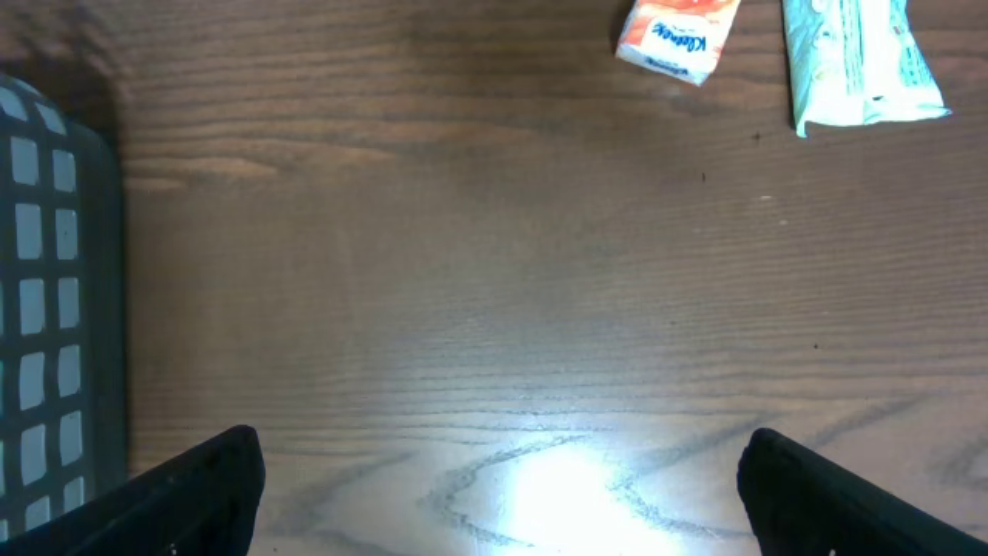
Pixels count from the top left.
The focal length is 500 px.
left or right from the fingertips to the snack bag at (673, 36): Right.
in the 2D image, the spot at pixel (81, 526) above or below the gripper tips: Below.
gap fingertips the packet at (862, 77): 12 inches.
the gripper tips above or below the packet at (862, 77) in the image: Below.
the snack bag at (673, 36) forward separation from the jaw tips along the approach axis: 9 inches.
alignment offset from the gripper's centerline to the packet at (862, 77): 8 inches right / 2 inches up.
